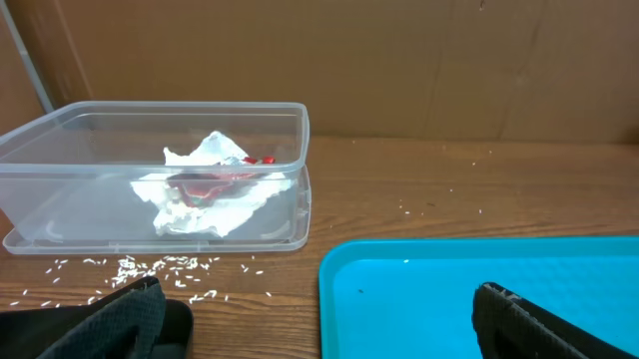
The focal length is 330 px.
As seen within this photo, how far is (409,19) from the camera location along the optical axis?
1.695 feet

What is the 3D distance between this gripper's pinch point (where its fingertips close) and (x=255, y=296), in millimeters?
226

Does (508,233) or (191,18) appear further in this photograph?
(191,18)

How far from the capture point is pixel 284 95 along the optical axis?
0.593 meters

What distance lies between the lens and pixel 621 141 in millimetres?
627

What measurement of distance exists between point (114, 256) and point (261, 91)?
1.204 ft

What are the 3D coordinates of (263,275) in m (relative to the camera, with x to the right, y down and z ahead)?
(-0.058, 0.094, 0.322)

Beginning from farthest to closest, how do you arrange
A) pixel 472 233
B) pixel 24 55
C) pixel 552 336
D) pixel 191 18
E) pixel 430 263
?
pixel 24 55
pixel 191 18
pixel 472 233
pixel 430 263
pixel 552 336

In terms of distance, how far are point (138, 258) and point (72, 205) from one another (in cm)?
8.0

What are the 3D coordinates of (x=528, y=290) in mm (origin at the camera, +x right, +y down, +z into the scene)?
(198, 105, 307)

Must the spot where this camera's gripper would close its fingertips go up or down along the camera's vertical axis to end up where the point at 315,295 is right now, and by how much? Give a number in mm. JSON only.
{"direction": "down", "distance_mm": 73}

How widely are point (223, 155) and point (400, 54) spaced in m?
0.338

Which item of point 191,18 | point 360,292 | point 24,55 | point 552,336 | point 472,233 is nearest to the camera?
point 552,336

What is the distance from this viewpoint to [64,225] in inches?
12.90

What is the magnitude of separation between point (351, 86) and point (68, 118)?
1.387 feet

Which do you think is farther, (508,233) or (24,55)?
(24,55)

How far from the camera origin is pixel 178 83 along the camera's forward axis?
0.597m

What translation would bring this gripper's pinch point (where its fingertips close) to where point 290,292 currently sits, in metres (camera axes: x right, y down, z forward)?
(-0.029, 0.071, 0.209)

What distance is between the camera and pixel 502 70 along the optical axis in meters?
0.557

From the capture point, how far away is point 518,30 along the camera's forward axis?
1.714 feet

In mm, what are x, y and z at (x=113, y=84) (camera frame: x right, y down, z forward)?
(-399, -186, 615)

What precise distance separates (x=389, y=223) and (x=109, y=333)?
352mm

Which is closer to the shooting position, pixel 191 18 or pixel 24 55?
pixel 191 18

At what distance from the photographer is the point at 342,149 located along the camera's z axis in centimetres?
57.7

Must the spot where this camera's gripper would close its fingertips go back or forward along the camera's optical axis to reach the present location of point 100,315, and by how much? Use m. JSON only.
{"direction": "back", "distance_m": 0.027}

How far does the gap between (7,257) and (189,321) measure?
0.814ft

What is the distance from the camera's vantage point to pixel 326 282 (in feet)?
0.991
